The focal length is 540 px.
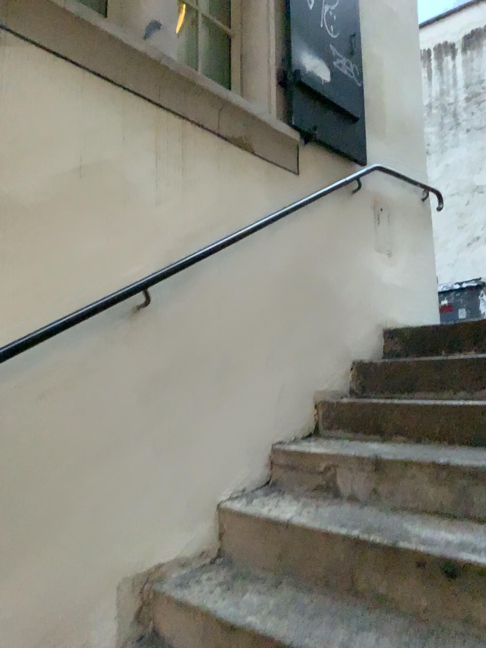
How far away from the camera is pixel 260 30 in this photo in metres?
2.48

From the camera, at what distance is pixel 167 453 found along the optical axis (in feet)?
5.71

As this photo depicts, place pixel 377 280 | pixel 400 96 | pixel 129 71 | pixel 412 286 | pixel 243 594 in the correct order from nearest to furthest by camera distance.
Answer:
pixel 243 594 < pixel 129 71 < pixel 377 280 < pixel 412 286 < pixel 400 96

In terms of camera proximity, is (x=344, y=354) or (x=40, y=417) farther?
(x=344, y=354)

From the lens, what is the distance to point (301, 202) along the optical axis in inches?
96.7

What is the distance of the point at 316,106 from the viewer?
257cm

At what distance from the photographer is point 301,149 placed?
2510 mm

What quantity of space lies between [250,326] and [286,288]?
0.29 m

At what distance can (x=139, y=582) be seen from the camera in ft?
5.22

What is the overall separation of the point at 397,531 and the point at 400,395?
0.85 metres

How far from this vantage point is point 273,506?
1708 millimetres

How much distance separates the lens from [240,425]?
79.1 inches

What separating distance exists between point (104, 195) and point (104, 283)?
0.92ft

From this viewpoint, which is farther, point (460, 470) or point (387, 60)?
point (387, 60)

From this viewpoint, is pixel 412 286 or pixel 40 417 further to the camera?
pixel 412 286

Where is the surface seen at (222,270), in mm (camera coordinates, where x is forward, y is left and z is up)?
(2051, 74, 176)

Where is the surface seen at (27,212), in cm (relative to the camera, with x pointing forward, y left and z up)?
(147, 59, 29)

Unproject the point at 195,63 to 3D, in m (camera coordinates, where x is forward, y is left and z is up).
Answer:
(2.39, 0.21, 1.13)

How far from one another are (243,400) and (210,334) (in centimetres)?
29

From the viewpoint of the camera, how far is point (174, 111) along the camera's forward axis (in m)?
1.95

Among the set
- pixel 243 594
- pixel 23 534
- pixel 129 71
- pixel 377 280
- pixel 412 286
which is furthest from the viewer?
pixel 412 286

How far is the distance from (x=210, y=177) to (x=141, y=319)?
0.67 m

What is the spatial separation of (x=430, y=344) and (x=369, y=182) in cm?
98
